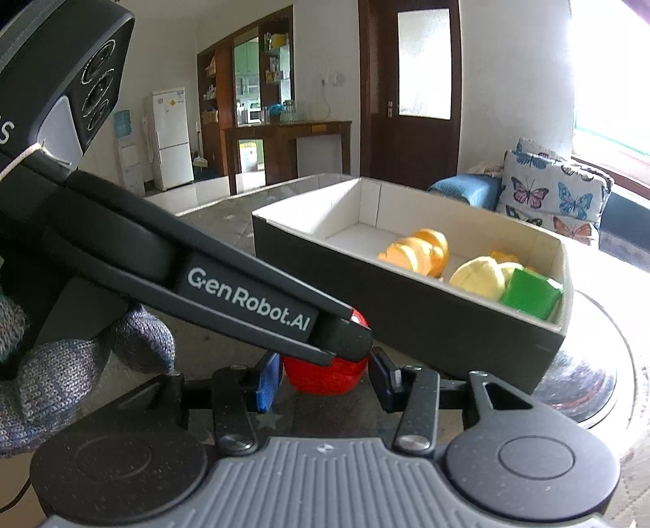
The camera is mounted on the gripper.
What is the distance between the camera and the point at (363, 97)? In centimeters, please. 211.1 cm
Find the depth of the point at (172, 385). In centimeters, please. 7.6 cm
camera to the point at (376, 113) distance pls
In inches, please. 87.5 in
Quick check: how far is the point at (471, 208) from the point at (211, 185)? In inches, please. 153.3 in
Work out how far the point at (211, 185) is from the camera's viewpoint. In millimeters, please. 3637 mm
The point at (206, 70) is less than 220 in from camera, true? yes
